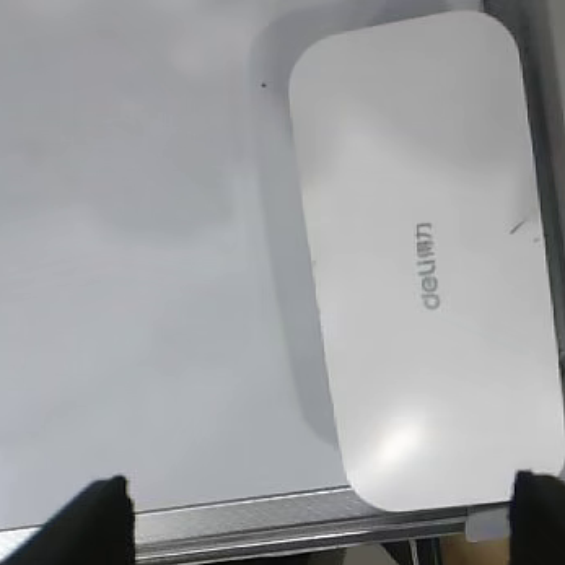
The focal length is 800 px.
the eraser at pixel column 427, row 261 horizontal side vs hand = Right.
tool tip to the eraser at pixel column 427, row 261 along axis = 10 centimeters.
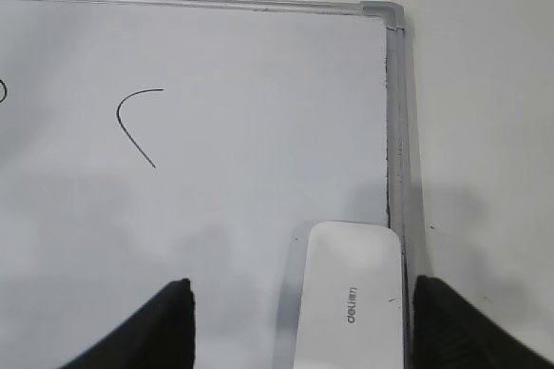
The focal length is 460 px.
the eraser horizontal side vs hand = Right.
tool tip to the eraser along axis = 12 centimeters.
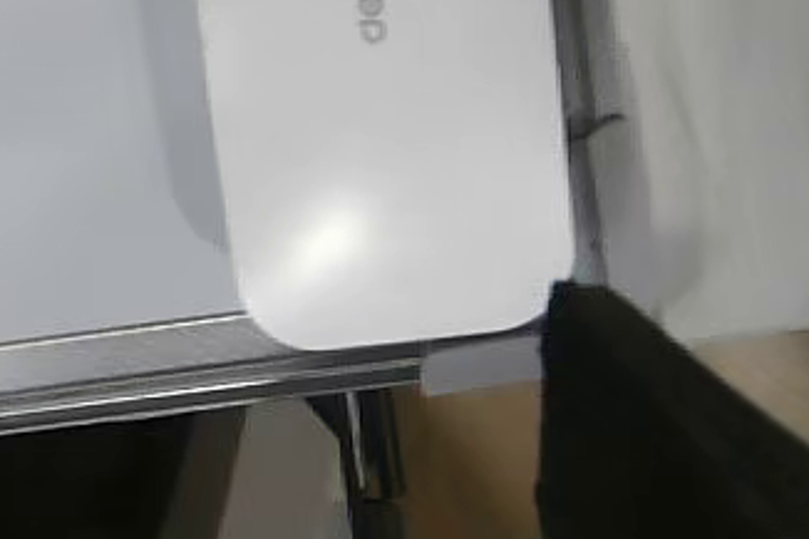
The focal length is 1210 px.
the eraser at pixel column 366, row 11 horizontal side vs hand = Right.
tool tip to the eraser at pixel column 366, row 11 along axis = 10 centimeters.
